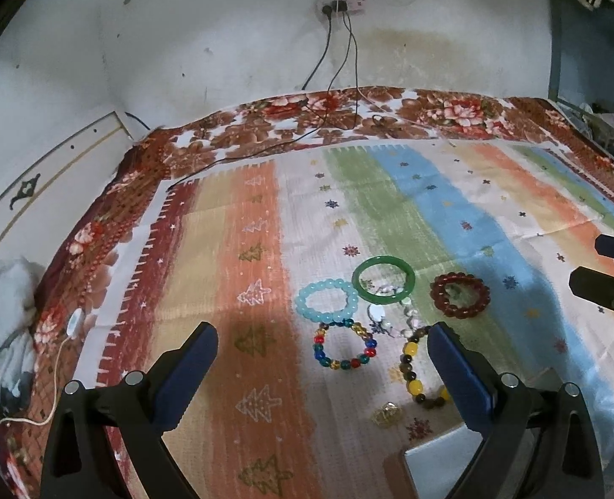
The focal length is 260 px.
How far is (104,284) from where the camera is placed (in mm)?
346

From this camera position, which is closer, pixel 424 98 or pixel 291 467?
pixel 291 467

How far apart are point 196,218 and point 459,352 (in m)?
0.471

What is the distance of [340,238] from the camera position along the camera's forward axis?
1.193 feet

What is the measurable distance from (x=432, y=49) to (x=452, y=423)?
3.925 ft

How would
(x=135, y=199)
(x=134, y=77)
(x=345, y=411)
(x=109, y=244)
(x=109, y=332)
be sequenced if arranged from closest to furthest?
(x=345, y=411)
(x=109, y=332)
(x=109, y=244)
(x=135, y=199)
(x=134, y=77)

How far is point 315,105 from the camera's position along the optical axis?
0.844 m

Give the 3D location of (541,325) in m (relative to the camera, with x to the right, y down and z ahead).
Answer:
(0.274, 0.090, 0.203)

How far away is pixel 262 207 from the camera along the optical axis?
1.463 ft

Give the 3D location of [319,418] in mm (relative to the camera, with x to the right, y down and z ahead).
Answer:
(9, 144, 188)

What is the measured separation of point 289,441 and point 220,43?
3.712ft

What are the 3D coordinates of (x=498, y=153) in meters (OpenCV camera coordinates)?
(0.543, -0.282, 0.560)

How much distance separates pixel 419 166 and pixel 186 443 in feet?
2.003

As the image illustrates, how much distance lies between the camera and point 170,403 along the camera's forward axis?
65mm

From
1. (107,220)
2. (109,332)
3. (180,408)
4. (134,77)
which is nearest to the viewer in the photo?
(180,408)

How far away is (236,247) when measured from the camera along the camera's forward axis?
0.375 meters

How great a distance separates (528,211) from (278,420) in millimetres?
521

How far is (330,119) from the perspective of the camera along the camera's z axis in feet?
2.505

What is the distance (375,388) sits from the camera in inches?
8.04

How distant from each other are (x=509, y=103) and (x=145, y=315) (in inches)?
53.73

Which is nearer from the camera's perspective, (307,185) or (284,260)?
(284,260)

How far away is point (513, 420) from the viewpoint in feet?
0.134

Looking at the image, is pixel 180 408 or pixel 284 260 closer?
pixel 180 408
